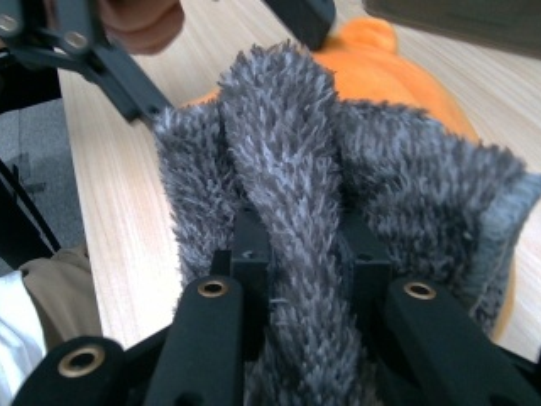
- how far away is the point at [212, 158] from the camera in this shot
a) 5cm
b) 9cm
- b
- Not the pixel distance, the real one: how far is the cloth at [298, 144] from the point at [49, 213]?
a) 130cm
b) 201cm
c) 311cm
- a
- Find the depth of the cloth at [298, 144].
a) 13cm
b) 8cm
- b
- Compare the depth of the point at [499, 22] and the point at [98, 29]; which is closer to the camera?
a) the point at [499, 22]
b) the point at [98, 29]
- b
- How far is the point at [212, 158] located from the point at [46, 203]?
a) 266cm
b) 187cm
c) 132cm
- c
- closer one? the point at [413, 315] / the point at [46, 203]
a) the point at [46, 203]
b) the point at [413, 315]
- b
